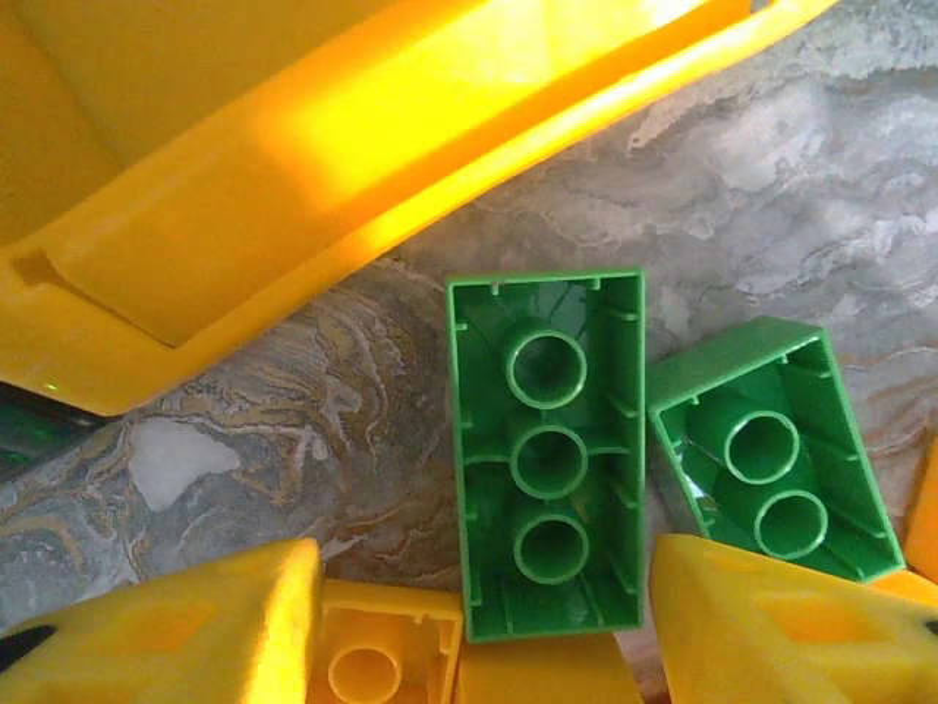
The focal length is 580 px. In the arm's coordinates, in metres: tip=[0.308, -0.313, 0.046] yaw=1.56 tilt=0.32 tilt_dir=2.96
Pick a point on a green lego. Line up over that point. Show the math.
Green lego: pixel (545, 348)
Where the gripper would land: (480, 532)
Error right in the picture ≈ 0.012 m
Error up in the picture ≈ 0.034 m
Picture right, in the arm's axes = (cos(yaw), sin(yaw)) = (cos(1.56), sin(1.56)) = (0.011, 1.000)
Picture up, in the arm's axes = (-sin(yaw), cos(yaw)) = (-1.000, 0.011)
Move = error right · picture right + error up · picture up = 0.012 · (0.011, 1.000) + 0.034 · (-1.000, 0.011) = (-0.034, 0.012) m
Target = tip + move = (0.308, -0.313) + (-0.034, 0.012) = (0.274, -0.301) m
Distance to move = √((-0.034)² + 0.012²) = 0.036 m
Lined up to begin with (within 0.02 m)? 0.036 ≥ 0.02, so no
